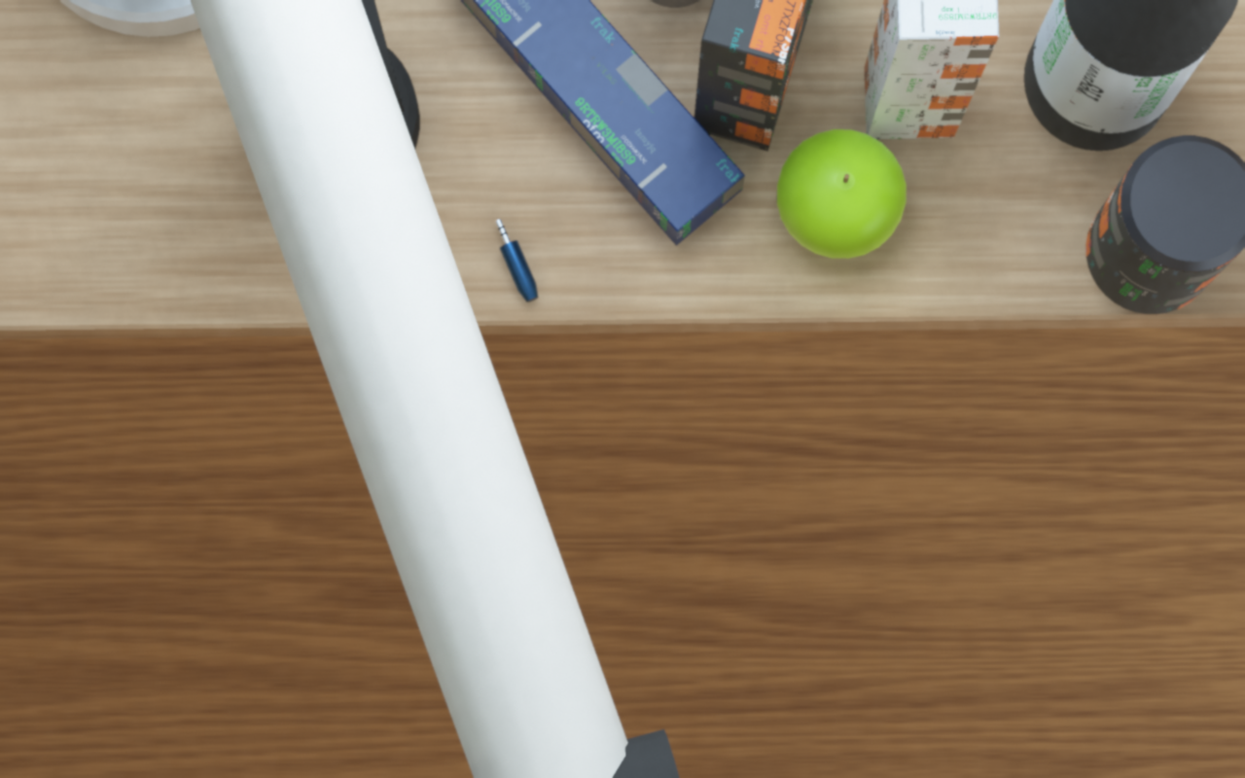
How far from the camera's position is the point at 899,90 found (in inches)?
59.47

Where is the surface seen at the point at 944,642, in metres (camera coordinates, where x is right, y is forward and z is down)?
(0.253, 2.464, 0.199)

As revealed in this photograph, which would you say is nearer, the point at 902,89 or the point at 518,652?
the point at 518,652

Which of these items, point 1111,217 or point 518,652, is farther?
point 1111,217

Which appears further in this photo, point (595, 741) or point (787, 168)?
point (787, 168)

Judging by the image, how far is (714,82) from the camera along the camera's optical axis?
1.50m

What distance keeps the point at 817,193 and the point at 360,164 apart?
2.001 ft

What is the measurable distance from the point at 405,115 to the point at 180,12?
0.13 m

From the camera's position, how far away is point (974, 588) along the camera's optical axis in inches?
97.25

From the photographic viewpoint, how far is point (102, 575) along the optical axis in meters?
2.47

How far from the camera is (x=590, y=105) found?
1575 mm

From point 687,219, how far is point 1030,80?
0.625 feet

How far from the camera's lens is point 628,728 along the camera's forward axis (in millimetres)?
2453

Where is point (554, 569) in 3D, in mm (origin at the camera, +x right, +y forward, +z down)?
(-21, 991, 57)

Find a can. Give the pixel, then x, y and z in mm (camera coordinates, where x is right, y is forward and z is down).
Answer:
(1169, 225), at (258, 1478, -77)

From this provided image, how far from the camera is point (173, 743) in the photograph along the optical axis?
2.45 m

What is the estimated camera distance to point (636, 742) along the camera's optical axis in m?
1.01

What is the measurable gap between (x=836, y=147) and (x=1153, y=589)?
100.8 centimetres
